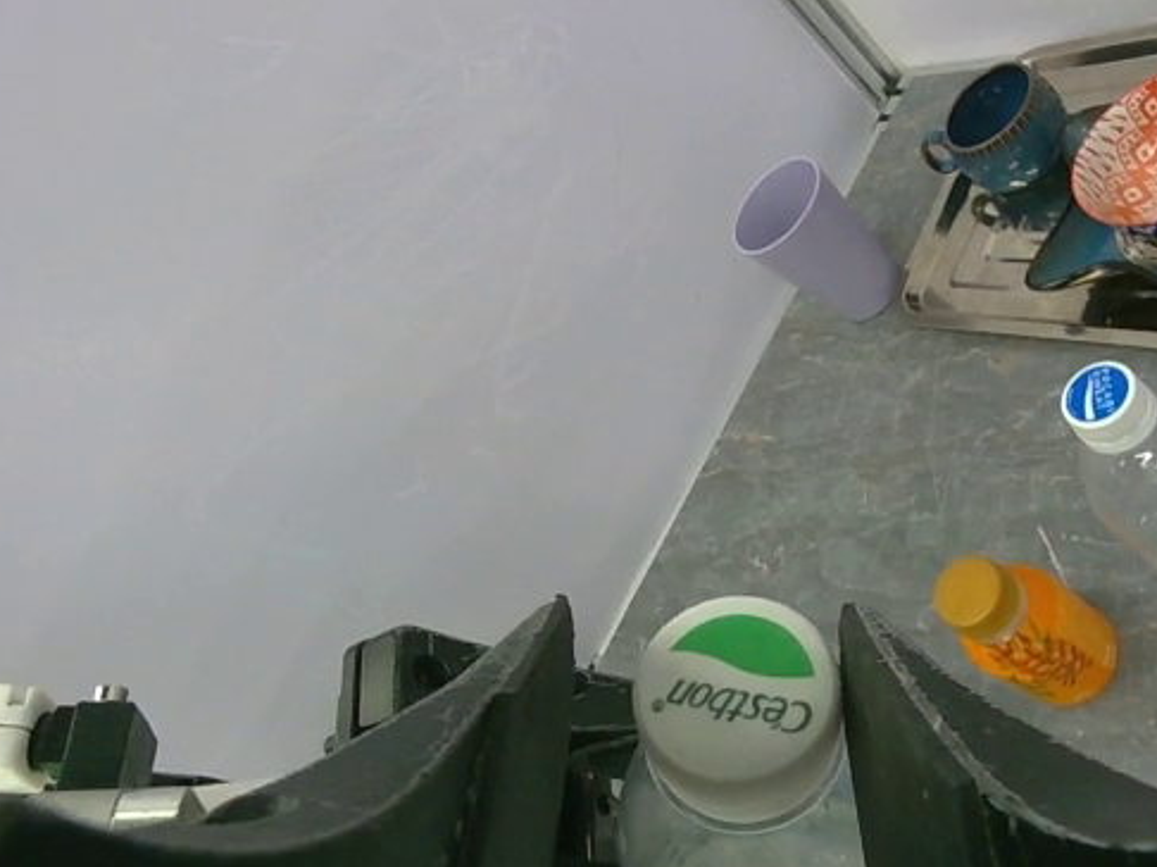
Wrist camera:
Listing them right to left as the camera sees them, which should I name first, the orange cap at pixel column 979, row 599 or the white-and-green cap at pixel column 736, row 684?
the orange cap
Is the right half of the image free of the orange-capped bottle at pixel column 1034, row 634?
no
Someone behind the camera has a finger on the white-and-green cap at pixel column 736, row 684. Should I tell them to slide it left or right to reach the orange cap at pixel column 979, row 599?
right
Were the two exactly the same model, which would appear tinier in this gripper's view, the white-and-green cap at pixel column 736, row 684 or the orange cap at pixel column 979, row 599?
the orange cap
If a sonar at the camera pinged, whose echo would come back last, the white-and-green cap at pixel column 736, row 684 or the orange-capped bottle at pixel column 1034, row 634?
the orange-capped bottle
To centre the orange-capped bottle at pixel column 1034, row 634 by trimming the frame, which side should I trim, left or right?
left
